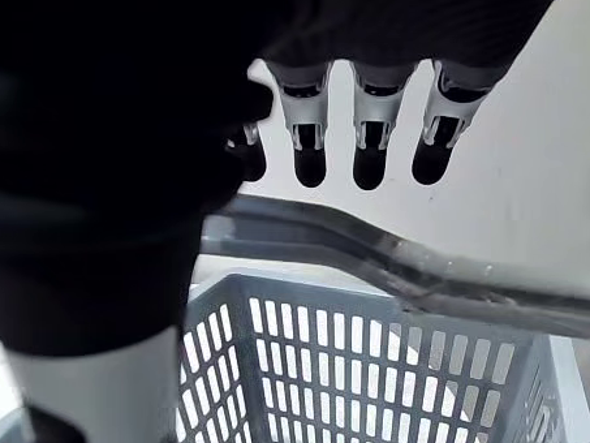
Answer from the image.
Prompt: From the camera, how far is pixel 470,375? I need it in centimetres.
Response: About 26.0 cm.

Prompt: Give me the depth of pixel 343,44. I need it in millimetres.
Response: About 71 mm from the camera.

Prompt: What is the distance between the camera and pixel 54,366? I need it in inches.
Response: Roughly 2.4 in from the viewpoint.

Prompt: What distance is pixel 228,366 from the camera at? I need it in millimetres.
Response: About 322 mm.

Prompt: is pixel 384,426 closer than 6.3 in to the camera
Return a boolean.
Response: false

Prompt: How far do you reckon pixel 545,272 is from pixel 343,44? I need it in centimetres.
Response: It's about 7.6 cm.

